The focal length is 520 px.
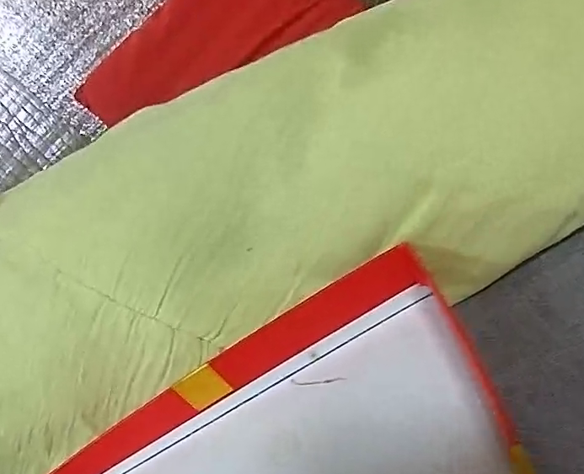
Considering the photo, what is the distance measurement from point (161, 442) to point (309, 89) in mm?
200

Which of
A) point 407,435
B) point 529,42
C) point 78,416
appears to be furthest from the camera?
point 78,416

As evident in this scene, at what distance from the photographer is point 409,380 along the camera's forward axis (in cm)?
19.6

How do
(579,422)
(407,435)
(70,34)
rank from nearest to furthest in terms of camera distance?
(579,422)
(407,435)
(70,34)

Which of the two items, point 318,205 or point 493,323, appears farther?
point 318,205

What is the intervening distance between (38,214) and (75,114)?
1.951 feet

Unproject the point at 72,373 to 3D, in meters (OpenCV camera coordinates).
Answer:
(-0.123, 0.071, 0.263)

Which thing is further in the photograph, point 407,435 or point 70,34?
point 70,34

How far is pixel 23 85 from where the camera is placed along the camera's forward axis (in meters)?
0.77

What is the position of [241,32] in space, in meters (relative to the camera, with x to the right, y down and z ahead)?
(-0.065, -0.287, 0.673)

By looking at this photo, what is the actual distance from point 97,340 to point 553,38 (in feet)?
0.87

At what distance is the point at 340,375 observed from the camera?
22.1 cm

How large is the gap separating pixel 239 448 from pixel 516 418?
0.422ft

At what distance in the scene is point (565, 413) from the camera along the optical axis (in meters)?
0.15

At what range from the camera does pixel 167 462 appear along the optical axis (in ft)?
0.83

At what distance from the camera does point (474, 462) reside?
0.15 meters

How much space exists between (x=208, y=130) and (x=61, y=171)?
0.12 meters

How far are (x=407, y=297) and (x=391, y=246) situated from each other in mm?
25

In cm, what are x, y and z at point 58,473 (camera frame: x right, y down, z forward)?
(-14.7, 14.0, 27.2)

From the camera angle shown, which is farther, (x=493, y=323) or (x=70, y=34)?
(x=70, y=34)

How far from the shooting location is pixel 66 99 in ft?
2.59

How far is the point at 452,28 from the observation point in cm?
22.0

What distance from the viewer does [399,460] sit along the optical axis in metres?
0.17
